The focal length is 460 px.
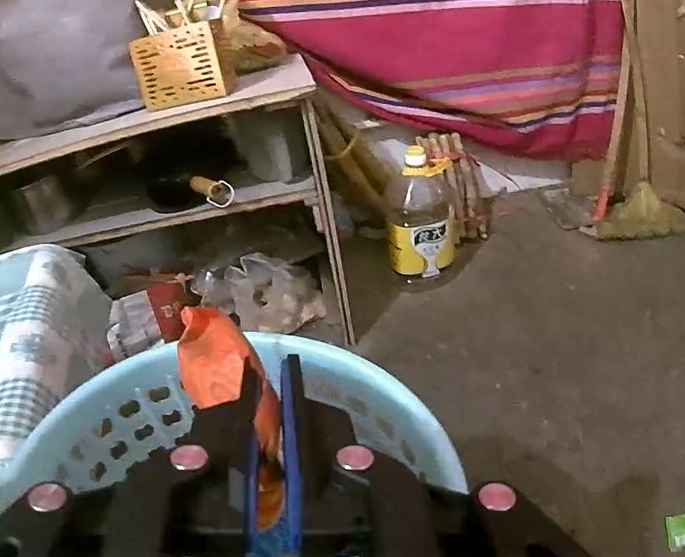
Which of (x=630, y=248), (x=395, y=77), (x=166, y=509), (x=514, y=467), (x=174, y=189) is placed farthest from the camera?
(x=630, y=248)

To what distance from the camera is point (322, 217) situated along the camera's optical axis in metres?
0.82

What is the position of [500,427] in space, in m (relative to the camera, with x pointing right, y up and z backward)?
(0.296, -0.273, -0.784)

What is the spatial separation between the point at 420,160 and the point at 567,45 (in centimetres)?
60.1

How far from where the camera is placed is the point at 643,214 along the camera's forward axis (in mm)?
1132

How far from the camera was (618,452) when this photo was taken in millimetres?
689

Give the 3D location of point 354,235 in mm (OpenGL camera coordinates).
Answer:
(33, 117, -1253)

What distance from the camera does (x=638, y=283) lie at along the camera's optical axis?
1.01 meters

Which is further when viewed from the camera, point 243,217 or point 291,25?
point 243,217

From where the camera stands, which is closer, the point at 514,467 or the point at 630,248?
the point at 514,467

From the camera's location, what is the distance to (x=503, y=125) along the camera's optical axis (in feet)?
3.81

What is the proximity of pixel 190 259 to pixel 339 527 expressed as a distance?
1.04 metres

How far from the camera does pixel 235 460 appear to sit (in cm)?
8.0

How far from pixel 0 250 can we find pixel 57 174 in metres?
0.21

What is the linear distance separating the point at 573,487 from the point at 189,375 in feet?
2.48

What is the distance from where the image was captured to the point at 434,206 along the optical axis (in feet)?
3.38

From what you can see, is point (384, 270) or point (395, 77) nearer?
point (395, 77)

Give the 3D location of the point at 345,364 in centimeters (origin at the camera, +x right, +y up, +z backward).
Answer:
(0.2, -5.0, -26.4)

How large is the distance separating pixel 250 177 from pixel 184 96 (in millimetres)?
222

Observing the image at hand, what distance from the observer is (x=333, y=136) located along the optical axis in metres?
1.00

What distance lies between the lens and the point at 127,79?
696mm

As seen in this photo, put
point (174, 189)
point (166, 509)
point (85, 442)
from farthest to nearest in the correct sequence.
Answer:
point (174, 189)
point (85, 442)
point (166, 509)

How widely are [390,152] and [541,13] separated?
580 millimetres
